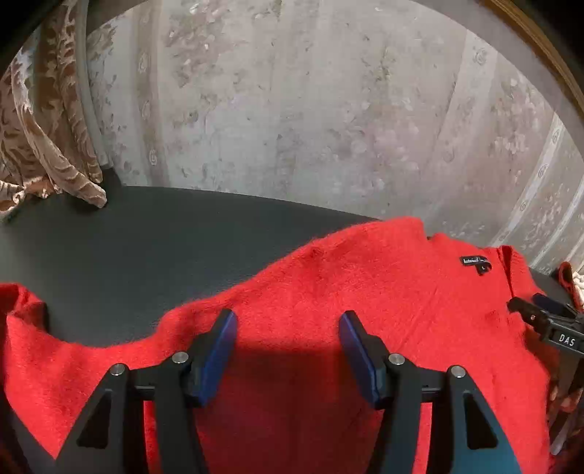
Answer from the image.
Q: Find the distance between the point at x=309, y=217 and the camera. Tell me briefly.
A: Looking through the camera, the point at x=309, y=217 is about 201 mm away.
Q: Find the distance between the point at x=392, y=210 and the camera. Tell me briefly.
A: Looking through the camera, the point at x=392, y=210 is about 262 mm away.
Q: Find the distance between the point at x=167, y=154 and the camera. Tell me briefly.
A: Looking through the camera, the point at x=167, y=154 is about 270 mm away.
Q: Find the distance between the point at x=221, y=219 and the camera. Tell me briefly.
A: Looking through the camera, the point at x=221, y=219 is about 188 mm away.
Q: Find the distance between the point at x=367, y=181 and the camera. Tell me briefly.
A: Looking through the camera, the point at x=367, y=181 is about 244 mm away.
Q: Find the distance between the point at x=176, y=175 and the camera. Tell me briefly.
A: Looking through the camera, the point at x=176, y=175 is about 292 mm away.
